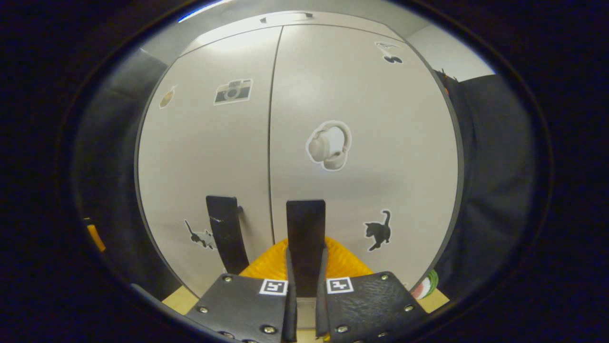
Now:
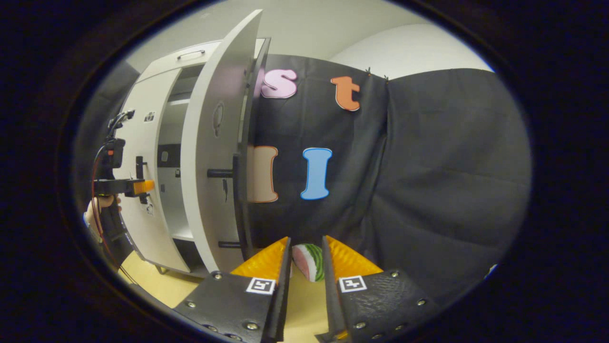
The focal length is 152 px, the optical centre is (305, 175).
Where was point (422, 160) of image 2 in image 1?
[505, 167]
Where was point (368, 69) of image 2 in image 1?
[442, 71]
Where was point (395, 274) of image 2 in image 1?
on the gripper
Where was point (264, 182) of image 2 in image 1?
hidden
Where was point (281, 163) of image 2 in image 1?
hidden
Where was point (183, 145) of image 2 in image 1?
moved
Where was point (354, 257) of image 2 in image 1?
on the gripper
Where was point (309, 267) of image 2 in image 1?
[424, 287]
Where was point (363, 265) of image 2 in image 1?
on the gripper
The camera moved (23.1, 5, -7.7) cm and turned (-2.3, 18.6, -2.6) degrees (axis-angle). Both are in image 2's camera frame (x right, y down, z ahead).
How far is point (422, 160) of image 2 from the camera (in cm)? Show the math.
Same point in image 1: (505, 167)
Lens distortion: too large to triangulate
Depth ≈ 43.6 cm
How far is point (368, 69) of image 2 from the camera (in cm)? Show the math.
Same point in image 1: (442, 71)
Lens distortion: too large to triangulate
Depth ≈ 55.0 cm
